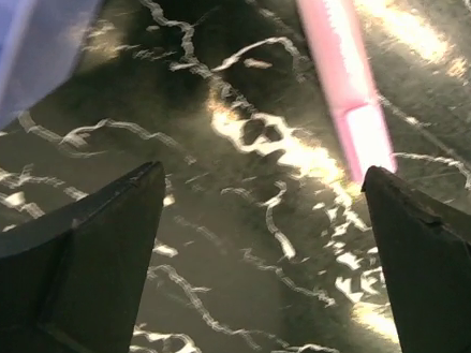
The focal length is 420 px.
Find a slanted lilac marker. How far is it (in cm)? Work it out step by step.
Pixel: (325, 3)
Edges: (317, 72), (366, 57)
Size in the image = √((366 - 317)² + (72 - 57)²) = 51 px
Actual size ≈ 2.3 cm
Distance = focal length × actual size / size in the image = 420 × 2.3 / 51 = 18.9 cm
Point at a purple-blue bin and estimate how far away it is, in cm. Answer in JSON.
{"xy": [23, 23], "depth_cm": 13.3}
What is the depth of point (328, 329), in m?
0.27
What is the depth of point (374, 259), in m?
0.25
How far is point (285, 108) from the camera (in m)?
0.21
